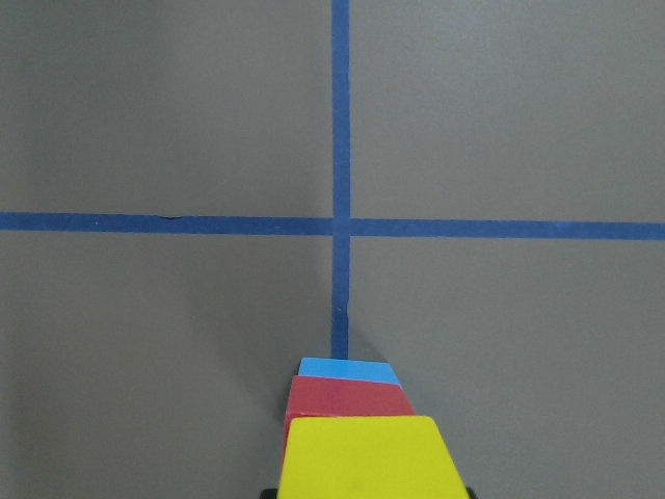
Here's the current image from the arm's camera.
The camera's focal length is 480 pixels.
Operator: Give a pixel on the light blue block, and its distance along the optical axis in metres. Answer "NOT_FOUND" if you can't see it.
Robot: (349, 369), 0.25 meters
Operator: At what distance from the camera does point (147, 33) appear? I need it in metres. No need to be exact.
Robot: 0.27
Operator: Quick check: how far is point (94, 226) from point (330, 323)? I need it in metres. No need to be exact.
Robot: 0.14
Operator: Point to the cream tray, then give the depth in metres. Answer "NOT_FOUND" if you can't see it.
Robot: NOT_FOUND
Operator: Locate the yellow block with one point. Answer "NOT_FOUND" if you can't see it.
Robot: (365, 457)
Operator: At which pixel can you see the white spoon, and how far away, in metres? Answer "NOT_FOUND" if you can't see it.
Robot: NOT_FOUND
